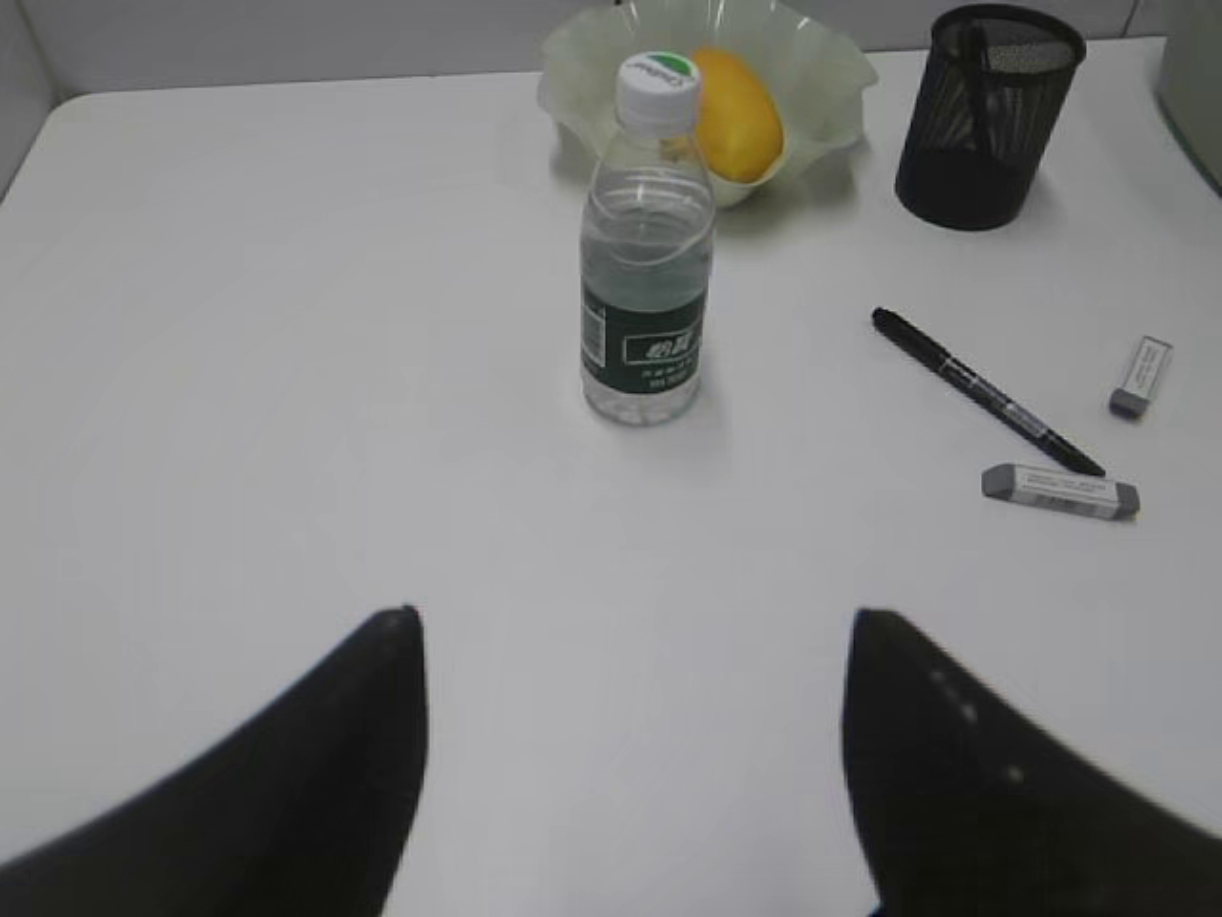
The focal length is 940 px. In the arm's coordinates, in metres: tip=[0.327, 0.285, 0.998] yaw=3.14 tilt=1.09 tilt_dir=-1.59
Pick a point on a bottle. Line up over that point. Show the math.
Bottle: at (650, 249)
Where the gripper would land: below the image
Gap right in the image ≈ 0.016 m
Gap up in the image ≈ 0.254 m
Image right, in the arm's axes = (cos(yaw), sin(yaw)) = (cos(3.14), sin(3.14)) = (-1.000, 0.002)
Image up, in the arm's axes = (-sin(yaw), cos(yaw)) = (-0.002, -1.000)
Move = gap right × image right + gap up × image up = 0.016 × (-1.000, 0.002) + 0.254 × (-0.002, -1.000) = (-0.017, -0.254) m
Target = tip + move = (0.327, 0.285) + (-0.017, -0.254) = (0.310, 0.031) m
Length of the move = √((-0.017)² + (-0.254)²) = 0.255 m
Already lined up (within 0.02 m)? 0.255 ≥ 0.02, so no
